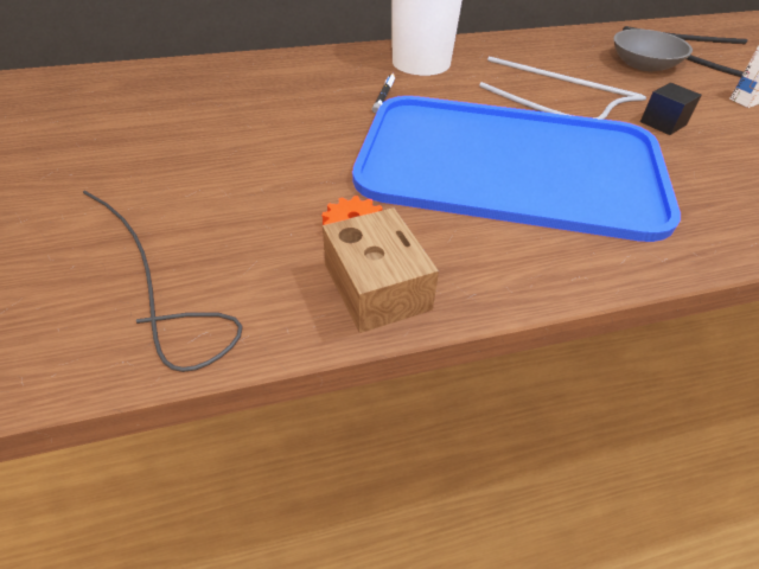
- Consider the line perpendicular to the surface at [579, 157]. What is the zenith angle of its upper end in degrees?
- ~0 deg
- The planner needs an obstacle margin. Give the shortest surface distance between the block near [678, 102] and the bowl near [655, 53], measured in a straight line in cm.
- ~8 centimetres
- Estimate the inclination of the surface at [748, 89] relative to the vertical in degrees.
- ~0 deg
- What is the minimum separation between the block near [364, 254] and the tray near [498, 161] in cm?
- ~5 centimetres
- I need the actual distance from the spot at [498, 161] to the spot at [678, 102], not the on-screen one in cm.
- ~20 centimetres
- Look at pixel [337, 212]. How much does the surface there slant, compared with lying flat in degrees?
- ~1 deg
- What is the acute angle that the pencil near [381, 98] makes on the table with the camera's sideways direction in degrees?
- ~77 deg
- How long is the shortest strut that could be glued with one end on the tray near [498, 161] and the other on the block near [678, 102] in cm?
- ~3 centimetres
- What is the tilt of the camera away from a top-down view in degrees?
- ~44 deg
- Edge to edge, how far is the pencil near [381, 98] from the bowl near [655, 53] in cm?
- ~28 centimetres
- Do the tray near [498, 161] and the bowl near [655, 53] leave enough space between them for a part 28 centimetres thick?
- no
